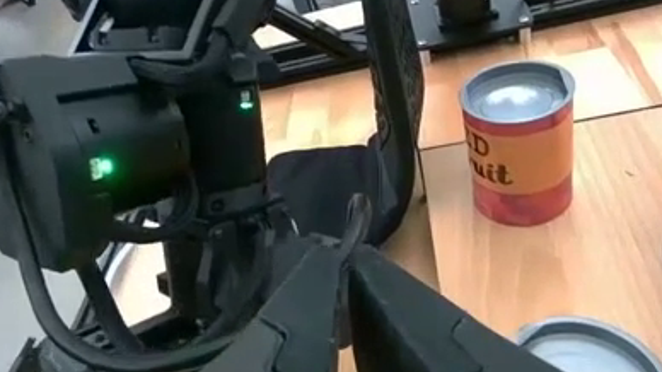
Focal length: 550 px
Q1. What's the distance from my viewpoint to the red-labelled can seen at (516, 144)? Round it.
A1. It's 31 centimeters away.

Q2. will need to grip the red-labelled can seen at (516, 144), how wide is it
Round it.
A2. 6 centimeters, roughly.

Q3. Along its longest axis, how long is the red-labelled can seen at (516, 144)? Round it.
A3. 10 centimeters, roughly.

